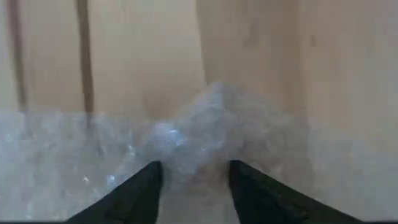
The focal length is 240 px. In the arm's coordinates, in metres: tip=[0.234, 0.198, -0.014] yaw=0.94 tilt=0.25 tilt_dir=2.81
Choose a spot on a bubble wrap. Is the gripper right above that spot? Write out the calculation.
Bubble wrap: pixel (185, 138)
Where the gripper would land: (200, 172)
Error right in the image: about -0.007 m
Error up in the image: about 0.016 m
Image right, in the arm's axes = (cos(yaw), sin(yaw)) = (cos(0.94), sin(0.94)) = (0.590, 0.808)
Image up, in the arm's axes = (-sin(yaw), cos(yaw)) = (-0.808, 0.590)
Move = error right * image right + error up * image up = -0.007 * (0.590, 0.808) + 0.016 * (-0.808, 0.590) = (-0.017, 0.004) m
Goal = tip + move = (0.234, 0.198) + (-0.017, 0.004) = (0.217, 0.202) m
Distance to move = sqrt((-0.017)^2 + 0.004^2) = 0.017 m
Lined up (within 0.02 m)? 0.017 < 0.02, so yes
